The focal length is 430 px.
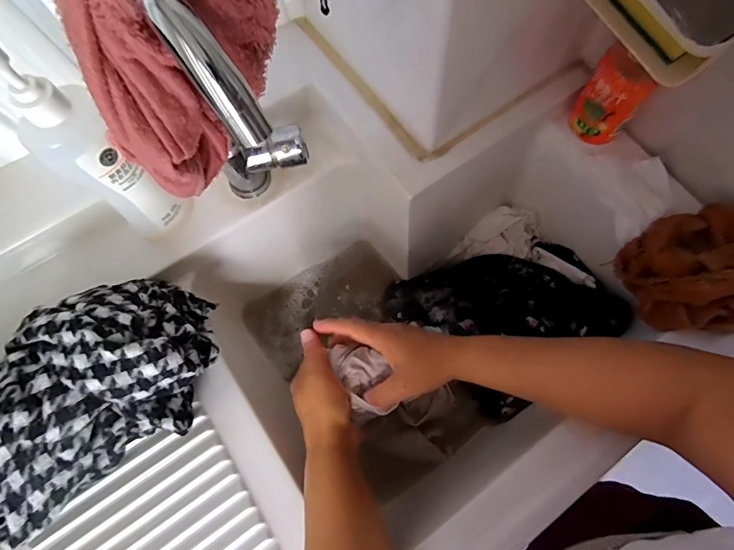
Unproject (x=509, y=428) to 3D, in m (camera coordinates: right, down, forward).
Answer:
(0.184, 0.197, 0.535)

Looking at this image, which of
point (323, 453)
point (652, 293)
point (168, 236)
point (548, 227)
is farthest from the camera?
point (548, 227)

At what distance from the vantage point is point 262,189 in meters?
0.512

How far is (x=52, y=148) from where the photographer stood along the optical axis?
0.359 meters

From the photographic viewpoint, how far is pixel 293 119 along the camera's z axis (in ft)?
1.678

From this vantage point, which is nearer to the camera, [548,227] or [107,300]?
[107,300]

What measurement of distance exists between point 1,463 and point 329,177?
1.291 ft

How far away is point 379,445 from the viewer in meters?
0.546

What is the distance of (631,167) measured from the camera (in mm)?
445

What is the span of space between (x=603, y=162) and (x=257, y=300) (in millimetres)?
477

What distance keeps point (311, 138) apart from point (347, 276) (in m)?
0.203

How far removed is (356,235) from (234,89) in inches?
16.10

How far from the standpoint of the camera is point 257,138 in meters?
0.243

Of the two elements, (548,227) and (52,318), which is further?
(548,227)

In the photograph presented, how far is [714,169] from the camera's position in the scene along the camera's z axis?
1.366 ft

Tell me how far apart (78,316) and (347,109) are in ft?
1.097

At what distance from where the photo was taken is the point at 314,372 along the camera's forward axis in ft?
1.357

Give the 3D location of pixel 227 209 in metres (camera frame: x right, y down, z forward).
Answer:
(-0.157, -0.075, 0.505)

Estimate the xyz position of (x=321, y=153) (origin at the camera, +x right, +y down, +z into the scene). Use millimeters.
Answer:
(-52, -145, 517)

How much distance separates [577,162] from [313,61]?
0.337 metres

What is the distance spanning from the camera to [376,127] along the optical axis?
48.1cm

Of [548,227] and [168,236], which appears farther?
[548,227]

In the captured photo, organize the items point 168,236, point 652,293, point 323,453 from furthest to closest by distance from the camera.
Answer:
point 168,236 → point 652,293 → point 323,453
